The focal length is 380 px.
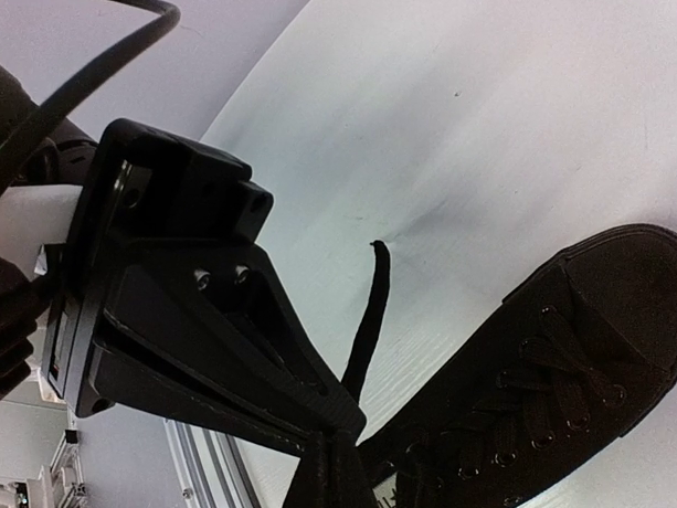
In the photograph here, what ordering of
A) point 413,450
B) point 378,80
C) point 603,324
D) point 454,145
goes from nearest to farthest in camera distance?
1. point 603,324
2. point 413,450
3. point 454,145
4. point 378,80

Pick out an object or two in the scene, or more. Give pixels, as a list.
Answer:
- thin black lace (368,318)

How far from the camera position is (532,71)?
0.218 m

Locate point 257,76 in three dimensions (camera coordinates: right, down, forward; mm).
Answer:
(-110, -244, 478)

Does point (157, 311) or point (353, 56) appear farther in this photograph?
point (353, 56)

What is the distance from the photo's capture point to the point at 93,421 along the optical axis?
53.4 centimetres

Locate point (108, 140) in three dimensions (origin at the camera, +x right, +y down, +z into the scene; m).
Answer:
(-0.064, -0.032, 0.091)

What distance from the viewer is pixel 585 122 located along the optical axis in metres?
0.187

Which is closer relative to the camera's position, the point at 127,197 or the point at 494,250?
the point at 127,197

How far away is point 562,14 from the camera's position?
0.687 feet

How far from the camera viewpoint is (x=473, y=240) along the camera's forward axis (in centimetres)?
21.9

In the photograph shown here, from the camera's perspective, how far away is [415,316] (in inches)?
9.07

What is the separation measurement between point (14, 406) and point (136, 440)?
1.415 metres

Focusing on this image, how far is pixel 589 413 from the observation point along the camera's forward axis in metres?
0.116

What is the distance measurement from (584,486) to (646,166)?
17.0 cm

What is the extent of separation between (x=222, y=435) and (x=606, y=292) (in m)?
0.316

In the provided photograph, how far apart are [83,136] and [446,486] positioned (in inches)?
8.47

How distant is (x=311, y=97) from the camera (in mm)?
373
